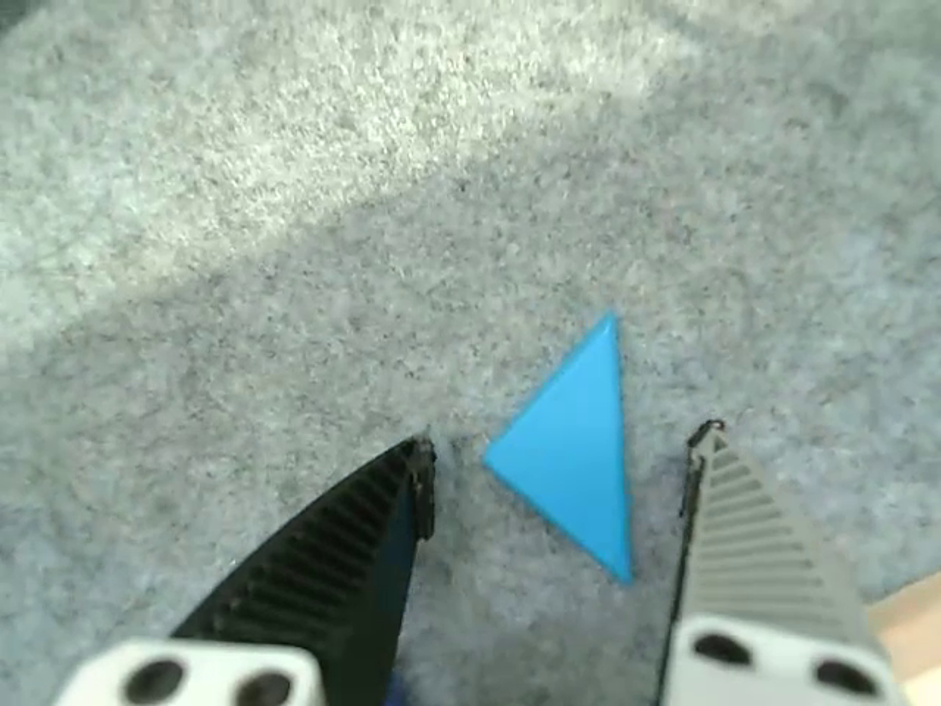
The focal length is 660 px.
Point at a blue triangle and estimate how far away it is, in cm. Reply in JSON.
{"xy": [572, 449], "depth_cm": 11.3}
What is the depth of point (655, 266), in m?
0.117
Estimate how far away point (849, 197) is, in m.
0.112
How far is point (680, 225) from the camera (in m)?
0.116
